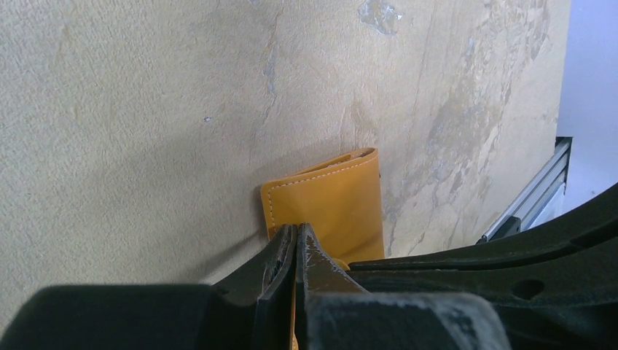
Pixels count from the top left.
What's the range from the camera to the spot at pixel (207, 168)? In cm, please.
13.3 centimeters or so.
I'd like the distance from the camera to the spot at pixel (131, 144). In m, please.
0.113 meters, roughly.
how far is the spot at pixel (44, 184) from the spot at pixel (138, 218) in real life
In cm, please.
About 3.1 centimeters apart.
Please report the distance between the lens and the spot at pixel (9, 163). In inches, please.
3.7 inches from the camera.
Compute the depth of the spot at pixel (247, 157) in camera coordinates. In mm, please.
I'd say 145 millimeters.
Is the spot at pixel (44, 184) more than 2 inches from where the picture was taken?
Yes.
